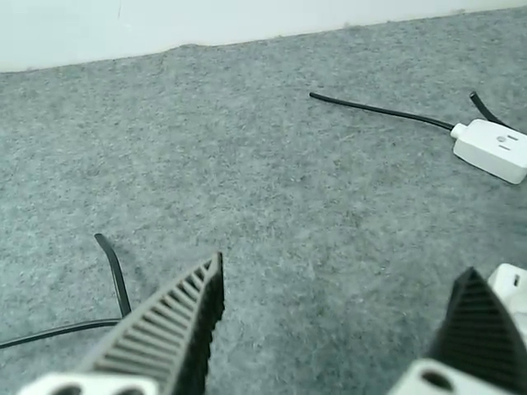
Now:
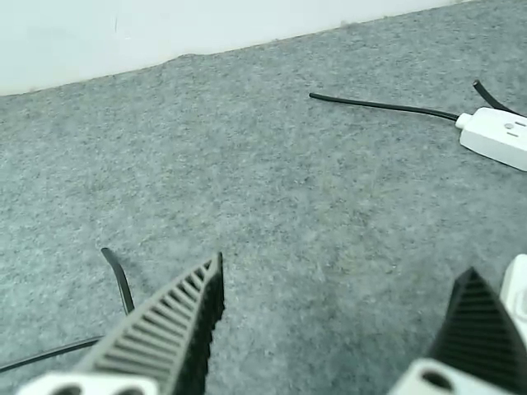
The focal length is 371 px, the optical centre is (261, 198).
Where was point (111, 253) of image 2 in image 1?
[105, 240]
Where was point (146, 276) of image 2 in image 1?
[139, 264]
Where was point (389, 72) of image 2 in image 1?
[388, 77]
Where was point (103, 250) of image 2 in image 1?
[96, 236]
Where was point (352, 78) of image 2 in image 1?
[352, 81]
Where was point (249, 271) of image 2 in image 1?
[242, 265]
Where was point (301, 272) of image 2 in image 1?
[293, 269]
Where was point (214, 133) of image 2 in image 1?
[213, 126]
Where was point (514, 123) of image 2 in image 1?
[506, 137]
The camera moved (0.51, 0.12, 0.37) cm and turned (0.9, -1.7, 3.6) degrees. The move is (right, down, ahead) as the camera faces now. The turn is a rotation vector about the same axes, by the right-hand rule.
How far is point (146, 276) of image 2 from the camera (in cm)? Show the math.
Same point in image 1: (139, 264)
Lens distortion: small
With the camera's turn undone = (139, 264) rotated by (-0.9, 1.7, -3.6) degrees = (155, 277)
Parallax in x = 155 - 146 = 9 px, too small to triangulate
Depth ≈ 24.9 cm
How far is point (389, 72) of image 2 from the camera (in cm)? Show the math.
Same point in image 1: (388, 77)
Lens distortion: small
With the camera's turn undone = (388, 77) rotated by (-0.9, 1.7, -3.6) degrees = (392, 74)
Parallax in x = 392 - 389 = 3 px, too small to triangulate
Depth ≈ 35.1 cm
